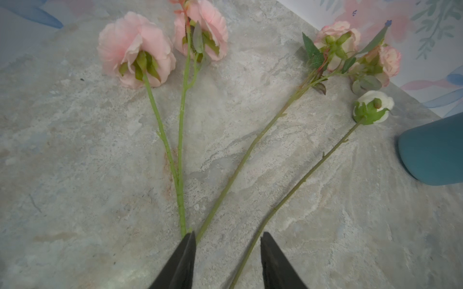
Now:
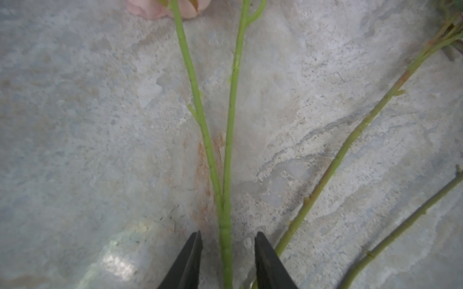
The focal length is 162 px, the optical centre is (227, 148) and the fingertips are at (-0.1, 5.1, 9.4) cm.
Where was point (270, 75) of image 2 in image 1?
[206, 111]
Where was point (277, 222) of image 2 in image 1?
[215, 194]
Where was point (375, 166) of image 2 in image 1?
[276, 158]
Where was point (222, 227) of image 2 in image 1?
[178, 195]
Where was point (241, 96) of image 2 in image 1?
[189, 124]
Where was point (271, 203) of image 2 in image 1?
[210, 183]
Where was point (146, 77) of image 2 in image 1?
[132, 119]
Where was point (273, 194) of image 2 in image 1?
[211, 178]
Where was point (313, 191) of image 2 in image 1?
[234, 172]
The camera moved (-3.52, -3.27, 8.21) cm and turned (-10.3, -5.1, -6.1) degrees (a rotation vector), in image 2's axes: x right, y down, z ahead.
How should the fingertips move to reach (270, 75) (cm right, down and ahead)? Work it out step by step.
Match in image 1: (206, 111)
Lens distortion: small
Without the rotation = (206, 111) rotated by (10.3, 5.1, 6.1) degrees = (226, 78)
Disparity in x = 226 − 270 = -44 px
Pixels from centre = 226 − 227 = -1 px
Depth = (focal length × move right − pixels from centre × move ahead) ÷ disparity = (162 × (-3.52) − (-1) × 8.21) ÷ (-44) = (-570.24 − (-8.21)) ÷ (-44) = -562.03 ÷ (-44) = 12.8 cm
Right of the camera ≈ 3.4 cm
Down from the camera ≈ -5.4 cm
Offset = (right, down, depth) − fingertips = (3.4, -5.4, 12.8) − (-0.1, 5.1, 9.4) = (3.5, -10.5, 3.4) cm
Would closing now pinch that exact spot? no
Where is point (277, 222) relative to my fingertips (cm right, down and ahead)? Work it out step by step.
Match in image 1: (215, 194)
Lens distortion: small
Without the rotation = (215, 194) rotated by (10.3, 5.1, 6.1) degrees = (226, 163)
Disparity in y = 163 − 222 = -59 px
Pixels from centre = 163 − 148 = 15 px
Depth = (focal length × move down − pixels from centre × move ahead) ÷ disparity = (162 × (-3.27) − 15 × 8.21) ÷ (-59) = (-529.74 − 123.15) ÷ (-59) = -652.89 ÷ (-59) = 11.1 cm
Right of the camera ≈ 3.5 cm
Down from the camera ≈ 4.8 cm
Offset = (right, down, depth) − fingertips = (3.5, 4.8, 11.1) − (-0.1, 5.1, 9.4) = (3.6, -0.3, 1.7) cm
Would closing now pinch that exact spot? no
